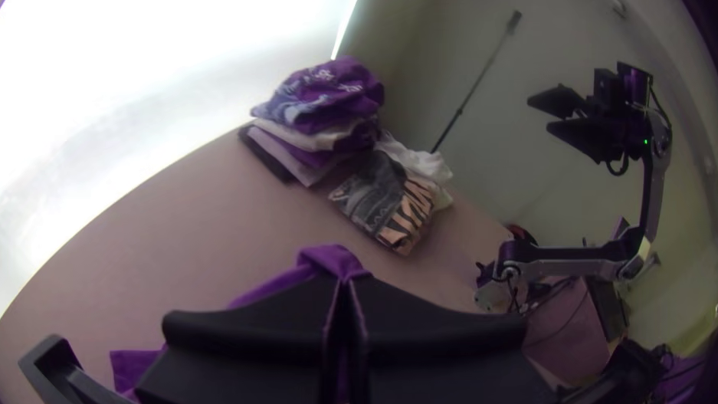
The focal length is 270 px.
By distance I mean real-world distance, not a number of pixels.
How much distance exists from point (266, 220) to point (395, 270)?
0.248 metres

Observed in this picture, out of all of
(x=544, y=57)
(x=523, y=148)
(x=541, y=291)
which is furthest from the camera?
(x=523, y=148)

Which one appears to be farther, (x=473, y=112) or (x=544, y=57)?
(x=473, y=112)

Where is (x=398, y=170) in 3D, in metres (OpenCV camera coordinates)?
(0.083, -0.066, 0.546)

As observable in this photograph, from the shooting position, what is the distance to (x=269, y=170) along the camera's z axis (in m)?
0.513

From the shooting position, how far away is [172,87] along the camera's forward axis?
0.439 metres

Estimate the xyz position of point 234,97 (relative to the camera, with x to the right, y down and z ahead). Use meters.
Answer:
(-0.349, -0.300, 0.653)

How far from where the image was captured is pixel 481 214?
0.693 metres

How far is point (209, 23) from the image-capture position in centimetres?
41.7

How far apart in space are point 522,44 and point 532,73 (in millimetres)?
187

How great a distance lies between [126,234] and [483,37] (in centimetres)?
183.5

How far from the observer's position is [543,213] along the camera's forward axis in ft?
5.330

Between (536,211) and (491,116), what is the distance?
0.781m

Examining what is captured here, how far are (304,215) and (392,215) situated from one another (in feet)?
0.524

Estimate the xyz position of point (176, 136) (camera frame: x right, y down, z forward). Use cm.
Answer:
(-45.0, -16.7, 52.9)

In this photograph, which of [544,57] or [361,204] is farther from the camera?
[544,57]

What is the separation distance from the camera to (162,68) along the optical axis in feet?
1.257

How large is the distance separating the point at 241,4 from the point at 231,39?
9.5 cm

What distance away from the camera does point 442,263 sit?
522 mm

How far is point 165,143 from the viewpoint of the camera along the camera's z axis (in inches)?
19.97

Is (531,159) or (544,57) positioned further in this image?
(531,159)

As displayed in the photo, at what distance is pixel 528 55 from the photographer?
3.809ft

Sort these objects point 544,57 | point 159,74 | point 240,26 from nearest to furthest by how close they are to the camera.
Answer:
point 159,74, point 240,26, point 544,57
